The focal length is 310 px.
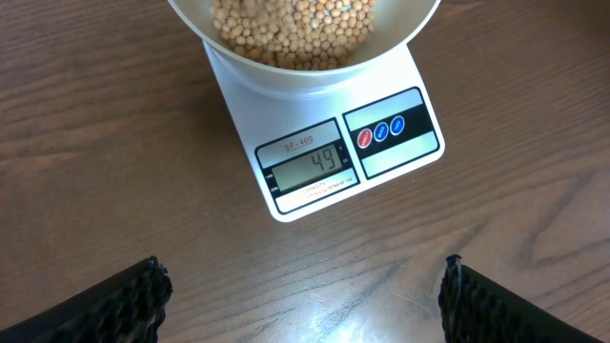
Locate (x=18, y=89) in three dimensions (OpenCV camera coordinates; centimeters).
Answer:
(-23.2, -6.7, 24.6)

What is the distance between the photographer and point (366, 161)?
0.248m

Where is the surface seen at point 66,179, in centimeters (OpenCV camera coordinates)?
(-19.2, 0.6, 24.4)

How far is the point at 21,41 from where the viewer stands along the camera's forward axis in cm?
25.0

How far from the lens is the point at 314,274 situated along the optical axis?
0.835ft

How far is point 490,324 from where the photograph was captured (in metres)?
0.078

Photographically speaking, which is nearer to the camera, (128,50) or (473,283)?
(473,283)

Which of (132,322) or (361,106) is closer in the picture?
(132,322)

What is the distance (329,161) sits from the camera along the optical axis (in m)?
0.245

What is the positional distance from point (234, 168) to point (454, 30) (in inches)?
9.22

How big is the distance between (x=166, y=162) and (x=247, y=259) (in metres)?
0.103

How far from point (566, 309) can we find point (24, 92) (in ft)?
1.608

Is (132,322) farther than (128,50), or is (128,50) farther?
(128,50)

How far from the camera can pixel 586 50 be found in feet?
0.960

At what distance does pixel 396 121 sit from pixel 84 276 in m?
0.276

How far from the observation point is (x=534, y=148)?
280mm

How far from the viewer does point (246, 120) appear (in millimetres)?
238

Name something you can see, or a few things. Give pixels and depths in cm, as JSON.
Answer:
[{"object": "scale", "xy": [400, 156], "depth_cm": 25.2}, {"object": "desk", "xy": [95, 143], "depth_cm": 24.8}]
